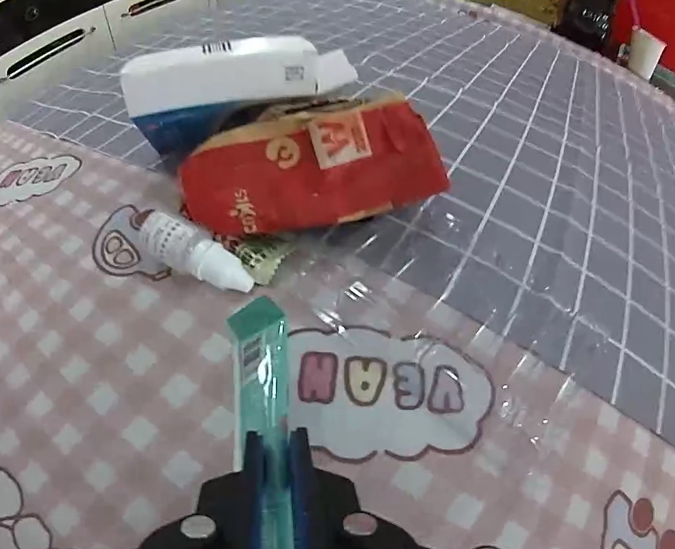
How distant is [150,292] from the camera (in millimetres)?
187

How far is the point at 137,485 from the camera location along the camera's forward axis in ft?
0.420

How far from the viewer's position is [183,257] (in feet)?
0.594

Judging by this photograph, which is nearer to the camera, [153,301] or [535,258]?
[153,301]

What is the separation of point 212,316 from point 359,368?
2.72 inches

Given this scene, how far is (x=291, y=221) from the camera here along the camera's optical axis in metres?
0.192

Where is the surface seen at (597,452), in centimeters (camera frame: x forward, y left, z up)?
(14.6, -11.8, -7.0)

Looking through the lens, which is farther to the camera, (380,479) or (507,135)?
(507,135)

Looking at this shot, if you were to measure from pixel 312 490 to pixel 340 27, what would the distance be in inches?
20.40

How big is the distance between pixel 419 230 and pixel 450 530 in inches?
5.82

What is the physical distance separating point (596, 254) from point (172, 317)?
0.793ft

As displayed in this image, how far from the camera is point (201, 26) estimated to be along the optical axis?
476 mm

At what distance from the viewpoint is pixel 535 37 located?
54.6 cm

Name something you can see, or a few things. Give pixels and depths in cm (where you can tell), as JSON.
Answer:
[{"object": "red paper bag", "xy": [315, 169], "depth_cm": 19.5}, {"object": "small white dropper bottle", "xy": [193, 251], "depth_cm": 18.1}, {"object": "long teal plastic package", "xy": [261, 360]}, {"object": "paper cup", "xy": [646, 50]}]

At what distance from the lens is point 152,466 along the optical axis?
13.4 centimetres

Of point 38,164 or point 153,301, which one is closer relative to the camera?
point 153,301

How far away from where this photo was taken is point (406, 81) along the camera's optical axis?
352mm

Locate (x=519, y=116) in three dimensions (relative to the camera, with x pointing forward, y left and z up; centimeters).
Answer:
(32.9, -16.3, 14.2)
